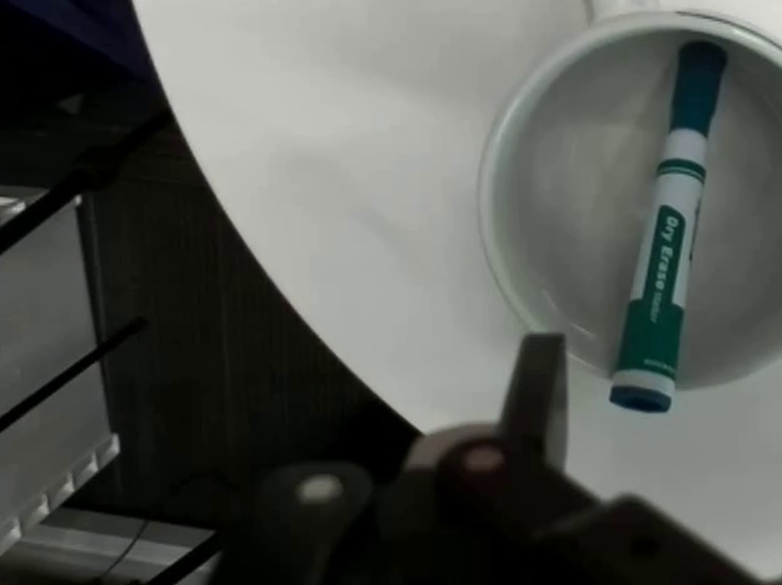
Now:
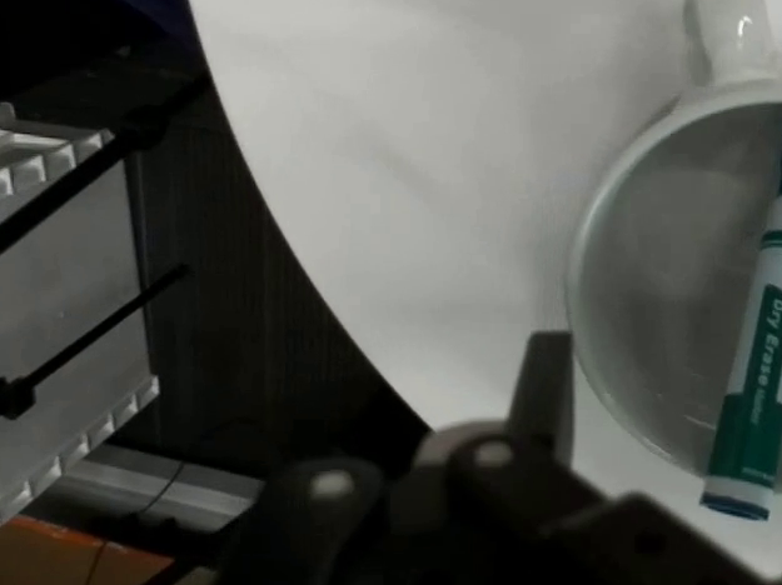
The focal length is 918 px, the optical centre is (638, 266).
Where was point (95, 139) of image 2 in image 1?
[45, 191]
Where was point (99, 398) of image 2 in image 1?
[58, 457]
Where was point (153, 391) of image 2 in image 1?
[113, 450]
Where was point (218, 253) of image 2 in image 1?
[175, 303]
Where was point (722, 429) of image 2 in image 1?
[627, 331]
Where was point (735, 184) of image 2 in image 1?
[637, 135]
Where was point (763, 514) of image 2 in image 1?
[665, 402]
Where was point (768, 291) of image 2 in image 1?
[662, 211]
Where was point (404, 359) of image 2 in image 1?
[348, 329]
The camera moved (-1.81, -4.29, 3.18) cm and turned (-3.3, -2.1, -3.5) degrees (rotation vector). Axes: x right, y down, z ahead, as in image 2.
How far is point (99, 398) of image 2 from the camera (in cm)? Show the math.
Same point in image 1: (58, 457)
Lens distortion: small
Corrected for the turn = (58, 457) rotated by (3.3, 2.1, 3.5) degrees = (100, 365)
Parallax in y = 365 − 398 = -33 px
Pixels from centre = 365 − 266 = 99 px
Depth = (focal length × move down − pixels from centre × move ahead) / parallax = (918 × (-4.29) − 99 × 3.18) / (-33) = (-3938.22 − 314.82) / (-33) = -4253.04 / (-33) = 128.9 cm
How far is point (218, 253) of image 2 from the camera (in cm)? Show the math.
Same point in image 1: (175, 303)
Lens distortion: small
Corrected for the turn = (175, 303) rotated by (3.3, 2.1, 3.5) degrees = (217, 223)
Parallax in y = 223 − 253 = -30 px
Pixels from centre = 223 − 266 = -43 px
Depth = (focal length × move down − pixels from centre × move ahead) / parallax = (918 × (-4.29) − (-43) × 3.18) / (-30) = (-3938.22 − (-136.74)) / (-30) = -3801.48 / (-30) = 126.7 cm
